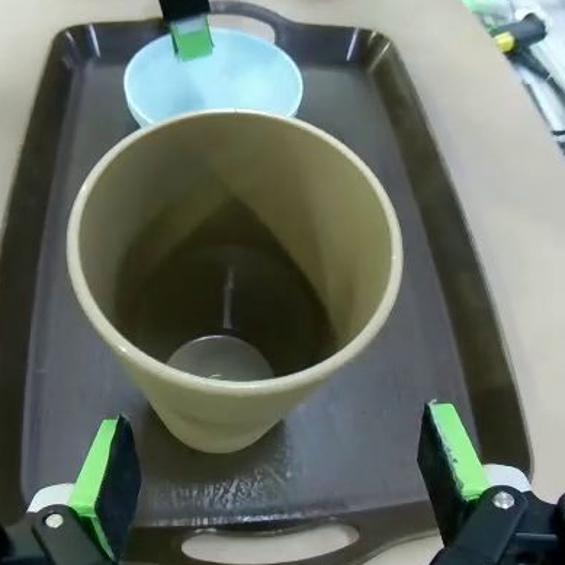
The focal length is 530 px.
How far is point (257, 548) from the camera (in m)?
0.231
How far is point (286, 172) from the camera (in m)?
0.168
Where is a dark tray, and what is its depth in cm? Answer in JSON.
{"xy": [340, 461], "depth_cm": 25.9}
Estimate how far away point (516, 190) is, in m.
0.380
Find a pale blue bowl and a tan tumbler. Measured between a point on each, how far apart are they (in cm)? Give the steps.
Pale blue bowl: pixel (246, 73), depth ~ 33.2 cm
Tan tumbler: pixel (237, 250), depth ~ 21.7 cm
Gap in the image plane ~ 11.7 cm
Depth gap = 33.2 - 21.7 = 11.5 cm
Distance = sqrt(gap in the image plane**2 + depth gap**2) = sqrt(11.7**2 + 11.5**2) = 16.4 cm
